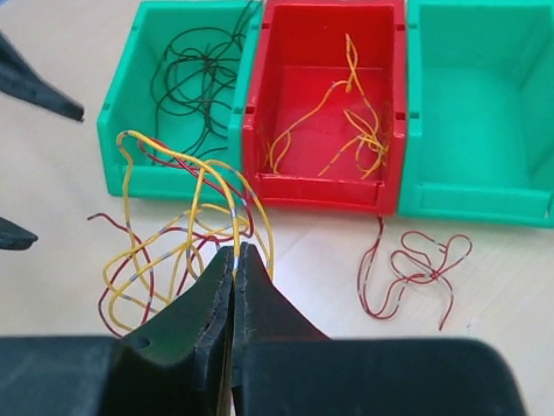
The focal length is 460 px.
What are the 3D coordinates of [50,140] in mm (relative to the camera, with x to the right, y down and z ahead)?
(-235, -70, 464)

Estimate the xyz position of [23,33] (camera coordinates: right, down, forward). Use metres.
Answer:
(-0.312, -0.215, 0.542)

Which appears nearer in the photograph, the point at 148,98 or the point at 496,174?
the point at 496,174

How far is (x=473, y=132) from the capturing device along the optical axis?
1.347 feet

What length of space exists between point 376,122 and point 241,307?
342mm

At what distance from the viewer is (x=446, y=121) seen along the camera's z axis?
1.372ft

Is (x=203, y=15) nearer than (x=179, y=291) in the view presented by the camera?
No

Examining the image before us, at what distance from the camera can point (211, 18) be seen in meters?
0.419

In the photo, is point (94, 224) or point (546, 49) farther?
point (94, 224)

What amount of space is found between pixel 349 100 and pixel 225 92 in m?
0.123

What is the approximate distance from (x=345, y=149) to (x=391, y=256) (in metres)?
0.105

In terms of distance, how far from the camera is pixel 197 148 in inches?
16.88

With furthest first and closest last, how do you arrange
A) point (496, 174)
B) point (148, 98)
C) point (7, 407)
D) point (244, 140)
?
point (148, 98), point (496, 174), point (244, 140), point (7, 407)

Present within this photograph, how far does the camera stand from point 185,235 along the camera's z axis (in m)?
0.402

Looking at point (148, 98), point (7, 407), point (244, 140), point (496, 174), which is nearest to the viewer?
point (7, 407)

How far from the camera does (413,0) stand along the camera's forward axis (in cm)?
38.3

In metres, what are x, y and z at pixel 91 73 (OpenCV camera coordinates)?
(-0.208, -0.150, 0.499)

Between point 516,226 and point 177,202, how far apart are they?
28.4 cm

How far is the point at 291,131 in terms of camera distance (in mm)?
429

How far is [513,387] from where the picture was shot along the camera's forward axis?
0.033m

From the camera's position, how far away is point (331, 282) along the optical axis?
1.208ft

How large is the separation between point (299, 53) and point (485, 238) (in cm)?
23.5

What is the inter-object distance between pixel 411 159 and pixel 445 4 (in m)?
0.145
